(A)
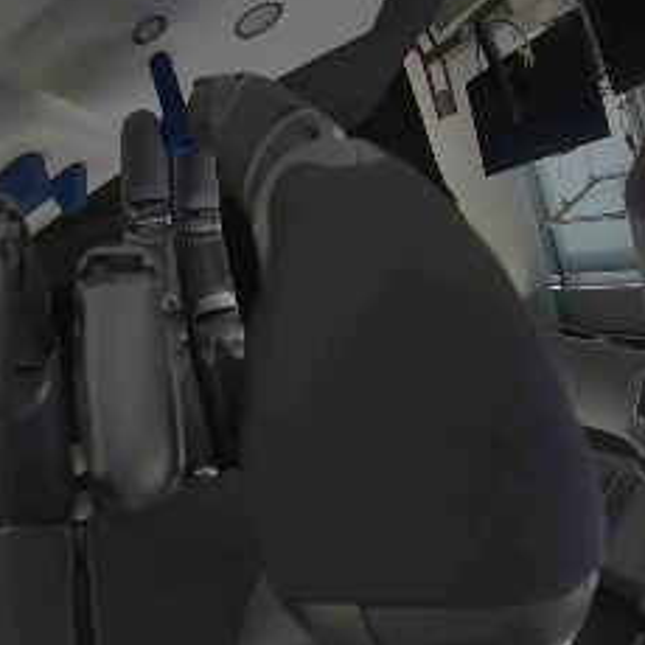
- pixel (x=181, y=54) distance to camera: 5.0 inches
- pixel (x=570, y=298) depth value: 138.5 inches
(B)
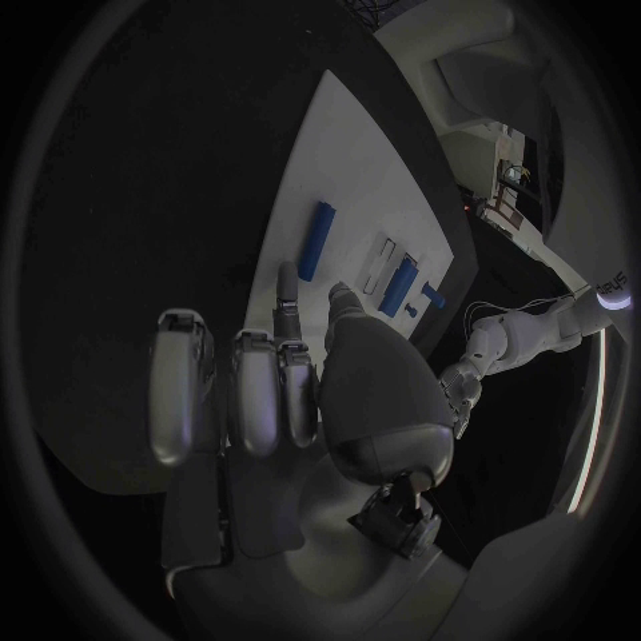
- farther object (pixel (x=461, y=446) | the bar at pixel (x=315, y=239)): Pixel (x=461, y=446)
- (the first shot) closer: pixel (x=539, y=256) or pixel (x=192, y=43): Pixel (x=192, y=43)
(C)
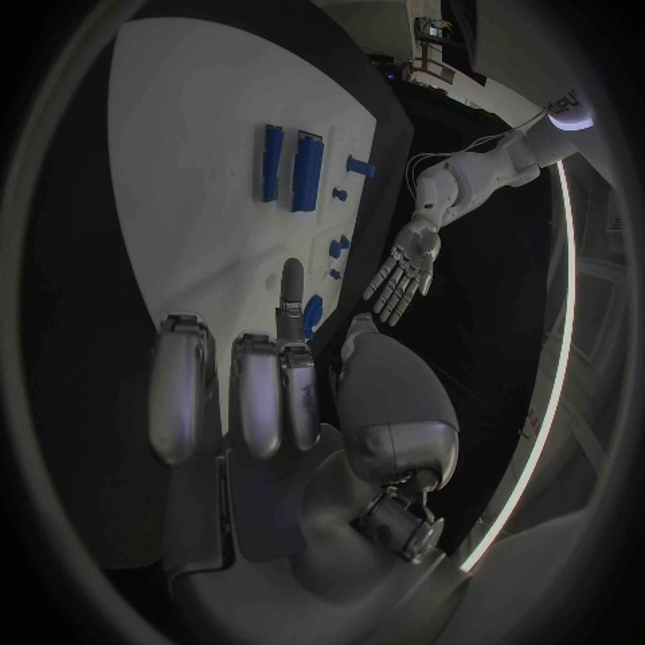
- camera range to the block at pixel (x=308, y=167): 6.1 inches
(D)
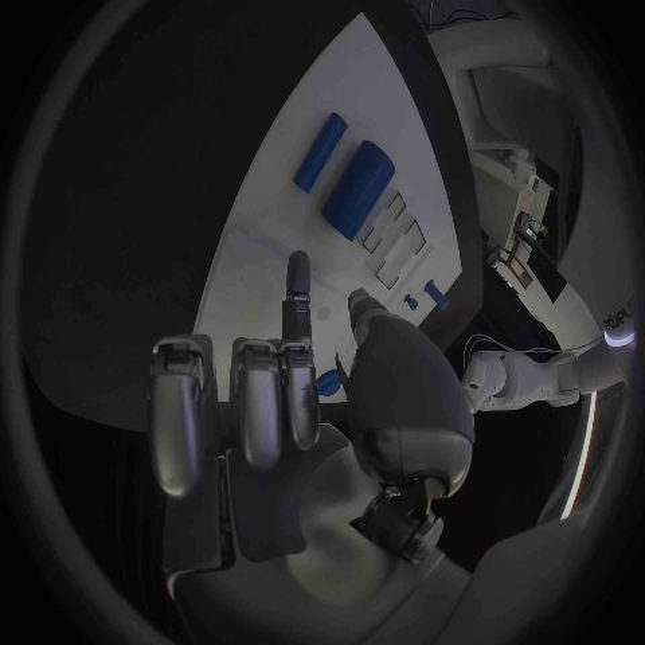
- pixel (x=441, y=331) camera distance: 18.1 inches
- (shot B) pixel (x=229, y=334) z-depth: 5.9 inches
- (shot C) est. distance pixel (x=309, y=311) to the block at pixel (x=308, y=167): 8.5 inches
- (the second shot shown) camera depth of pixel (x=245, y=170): 3.8 inches
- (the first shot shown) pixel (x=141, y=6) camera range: 3.5 inches
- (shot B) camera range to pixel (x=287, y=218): 4.9 inches
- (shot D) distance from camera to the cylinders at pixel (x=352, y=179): 4.6 inches
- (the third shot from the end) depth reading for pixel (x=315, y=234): 5.1 inches
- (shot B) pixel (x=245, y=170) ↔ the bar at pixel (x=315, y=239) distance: 2.5 inches
